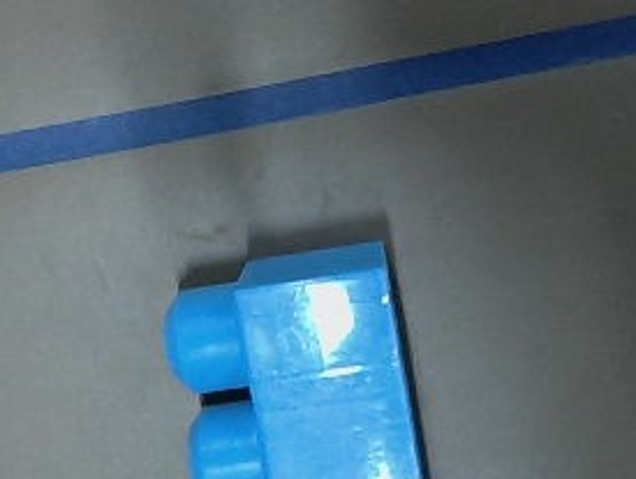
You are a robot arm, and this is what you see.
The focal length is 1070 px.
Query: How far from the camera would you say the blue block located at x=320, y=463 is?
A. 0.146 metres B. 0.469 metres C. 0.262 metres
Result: C
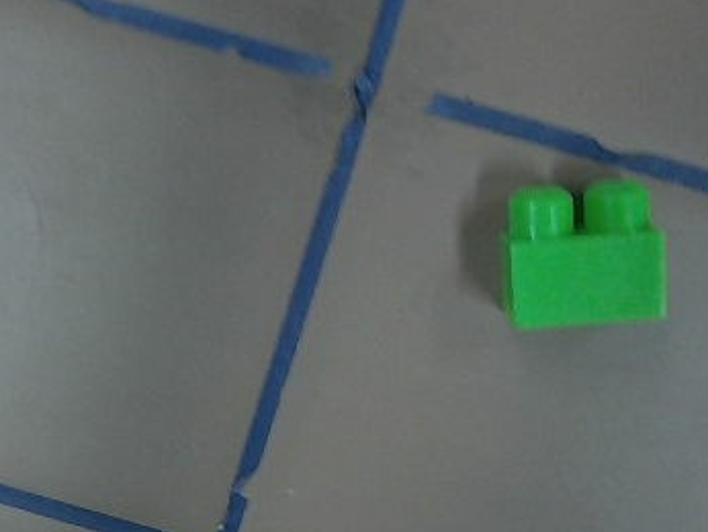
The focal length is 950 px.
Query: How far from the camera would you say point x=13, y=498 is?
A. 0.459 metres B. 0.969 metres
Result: A
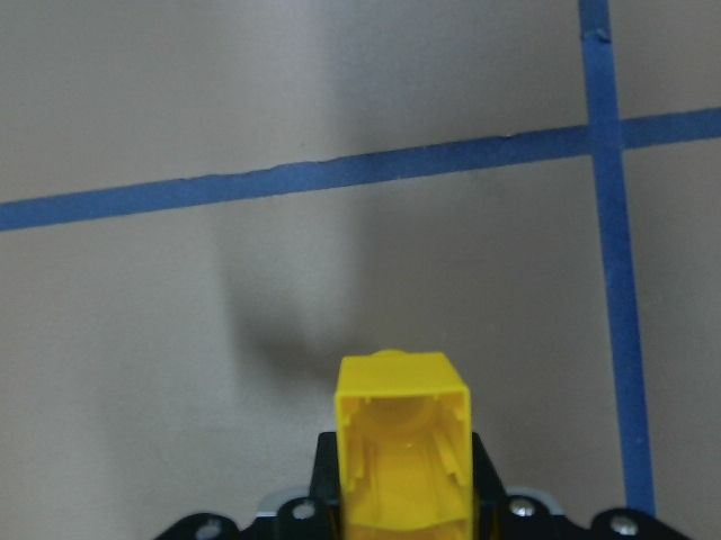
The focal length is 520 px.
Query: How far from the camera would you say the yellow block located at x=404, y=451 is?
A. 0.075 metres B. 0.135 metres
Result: B
